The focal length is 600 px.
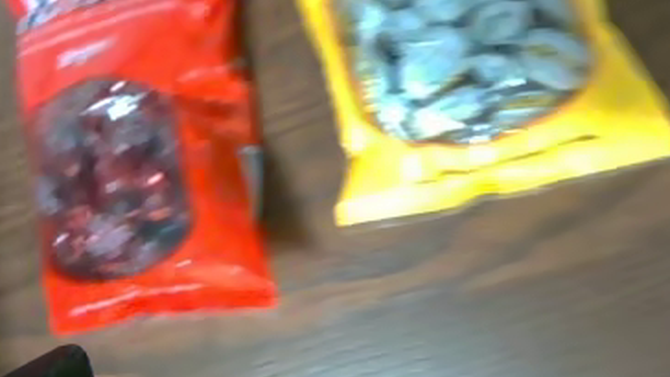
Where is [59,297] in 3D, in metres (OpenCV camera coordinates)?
(-0.109, 0.043, 0.247)

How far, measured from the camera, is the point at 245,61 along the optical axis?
245 mm

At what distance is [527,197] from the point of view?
0.682 ft

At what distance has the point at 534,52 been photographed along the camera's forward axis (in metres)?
0.19

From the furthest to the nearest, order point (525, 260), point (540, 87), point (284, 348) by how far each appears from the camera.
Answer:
point (284, 348) > point (525, 260) > point (540, 87)

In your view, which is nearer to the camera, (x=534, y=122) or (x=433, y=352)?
(x=534, y=122)

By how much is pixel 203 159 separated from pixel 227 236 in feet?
0.10

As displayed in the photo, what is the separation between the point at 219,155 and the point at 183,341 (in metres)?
0.08

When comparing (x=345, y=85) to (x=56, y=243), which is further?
(x=56, y=243)

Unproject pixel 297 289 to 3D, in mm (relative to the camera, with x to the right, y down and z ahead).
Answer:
(-14, 39, 235)

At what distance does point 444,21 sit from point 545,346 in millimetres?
118

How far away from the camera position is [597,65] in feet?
0.59

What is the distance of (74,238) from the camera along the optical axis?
0.24 metres

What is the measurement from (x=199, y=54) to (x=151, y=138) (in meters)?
0.04

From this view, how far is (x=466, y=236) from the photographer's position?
215 mm

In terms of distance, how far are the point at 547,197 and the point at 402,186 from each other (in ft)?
0.17

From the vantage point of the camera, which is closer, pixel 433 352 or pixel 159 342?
pixel 433 352

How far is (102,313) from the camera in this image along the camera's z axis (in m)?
0.24

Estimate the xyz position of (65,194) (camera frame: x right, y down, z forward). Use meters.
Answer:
(-0.104, 0.002, 0.239)

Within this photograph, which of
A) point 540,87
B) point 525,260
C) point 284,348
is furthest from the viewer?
point 284,348

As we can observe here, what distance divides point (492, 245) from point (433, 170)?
39mm

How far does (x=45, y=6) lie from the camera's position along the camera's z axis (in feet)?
0.84

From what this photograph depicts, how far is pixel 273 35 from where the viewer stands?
0.24m
